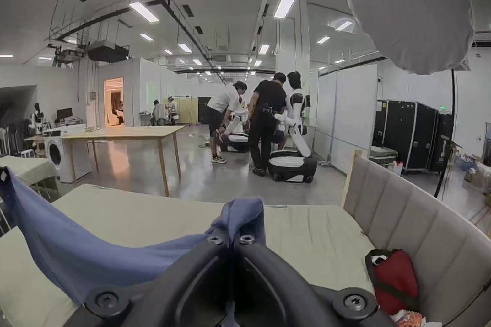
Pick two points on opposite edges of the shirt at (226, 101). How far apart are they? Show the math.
True size ~ 48.7 cm
Edges: (215, 109), (238, 93)
Apparent size = sqrt((238 - 215)**2 + (109 - 93)**2) = 28 px
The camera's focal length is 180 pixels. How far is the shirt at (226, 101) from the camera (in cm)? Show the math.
Distance = focal length * true size / apparent size = 180 * 48.7 / 28 = 313.1 cm
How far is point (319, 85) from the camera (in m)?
3.386
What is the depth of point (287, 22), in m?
4.722
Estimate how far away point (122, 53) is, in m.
5.331
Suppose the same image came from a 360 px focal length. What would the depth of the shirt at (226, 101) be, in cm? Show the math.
Distance = focal length * true size / apparent size = 360 * 48.7 / 28 = 626.1 cm
